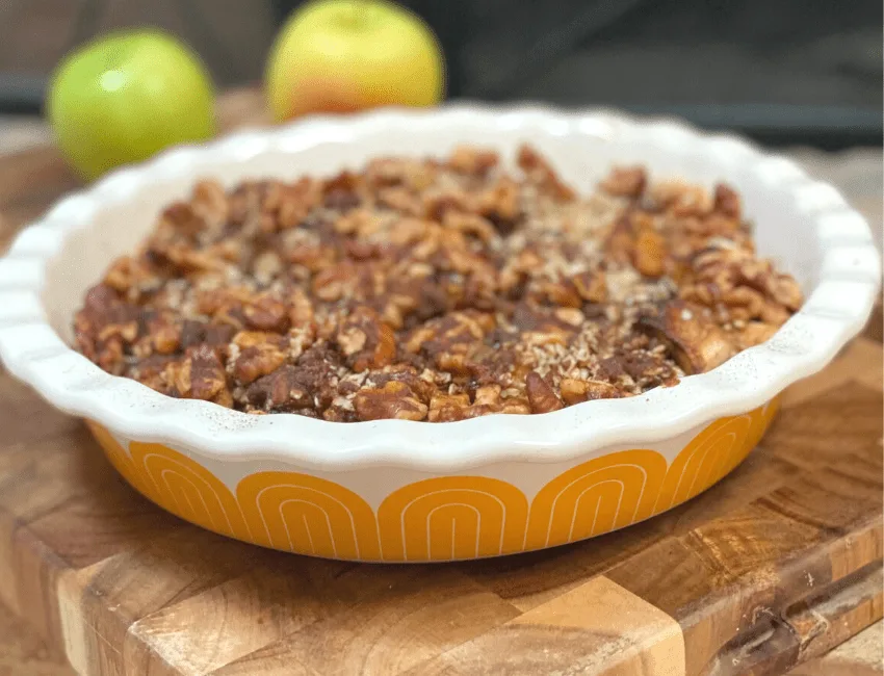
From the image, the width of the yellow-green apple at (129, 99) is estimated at 0.07 m.
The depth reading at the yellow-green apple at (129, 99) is 0.74 m.
